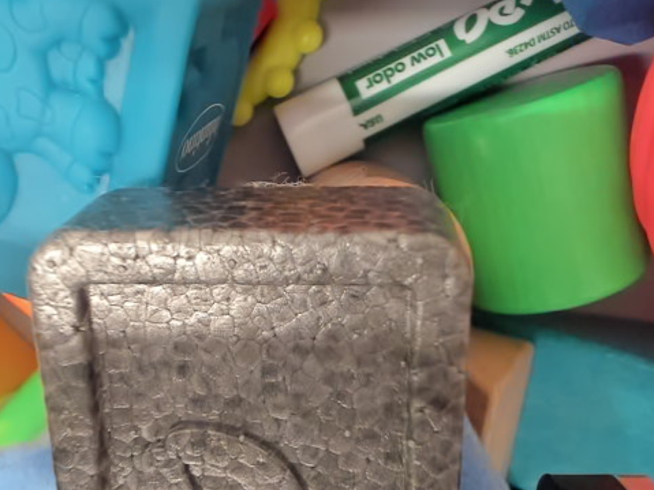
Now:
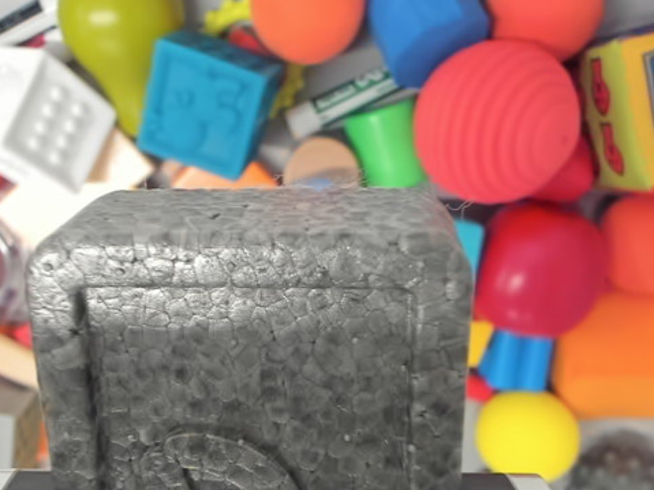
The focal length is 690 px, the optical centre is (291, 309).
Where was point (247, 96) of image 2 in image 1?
[141, 55]
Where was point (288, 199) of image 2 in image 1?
moved
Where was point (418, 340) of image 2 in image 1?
moved
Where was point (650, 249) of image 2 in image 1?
out of view
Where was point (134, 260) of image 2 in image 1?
moved
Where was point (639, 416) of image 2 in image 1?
out of view
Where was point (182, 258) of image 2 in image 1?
moved
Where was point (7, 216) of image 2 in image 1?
out of view
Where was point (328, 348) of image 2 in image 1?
moved
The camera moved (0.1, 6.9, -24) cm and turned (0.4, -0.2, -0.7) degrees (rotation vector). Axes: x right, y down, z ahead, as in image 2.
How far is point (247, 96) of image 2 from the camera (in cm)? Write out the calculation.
Same point in image 1: (141, 55)
Lens distortion: small
Corrected for the turn = (141, 55) rotated by (-0.4, 0.2, 0.7) degrees = (147, 59)
Shift in x = 147 - 247 = -100 px
Pixels from centre = 147 - 291 = -144 px
Depth = (focal length * move right - pixels from centre * move ahead) / shift = (690 * 0.1 - (-144) * (-24)) / (-100) = (69 - 3456) / (-100) = -3387 / (-100) = 33.9 cm
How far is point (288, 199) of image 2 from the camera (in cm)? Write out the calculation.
Same point in image 1: it moved, so can't triangulate
Depth: about 9.7 cm
